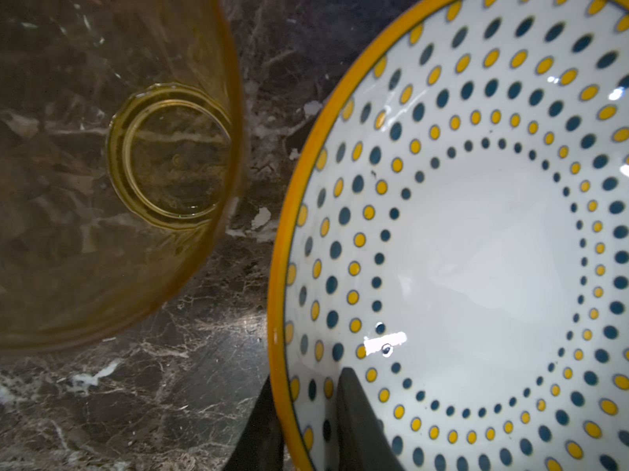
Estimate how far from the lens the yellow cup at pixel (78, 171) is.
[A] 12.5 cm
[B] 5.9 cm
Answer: A
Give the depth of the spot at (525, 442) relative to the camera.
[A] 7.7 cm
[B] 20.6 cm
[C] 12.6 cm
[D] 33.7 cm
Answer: C
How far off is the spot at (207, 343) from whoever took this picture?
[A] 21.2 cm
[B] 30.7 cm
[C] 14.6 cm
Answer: C
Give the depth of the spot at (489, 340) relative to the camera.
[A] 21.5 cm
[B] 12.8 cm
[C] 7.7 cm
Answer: B
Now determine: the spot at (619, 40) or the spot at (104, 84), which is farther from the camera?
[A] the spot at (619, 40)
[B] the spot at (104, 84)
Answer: B
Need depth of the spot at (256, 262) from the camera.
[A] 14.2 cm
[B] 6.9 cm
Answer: A
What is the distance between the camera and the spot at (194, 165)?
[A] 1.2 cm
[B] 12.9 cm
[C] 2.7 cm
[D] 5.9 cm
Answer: B
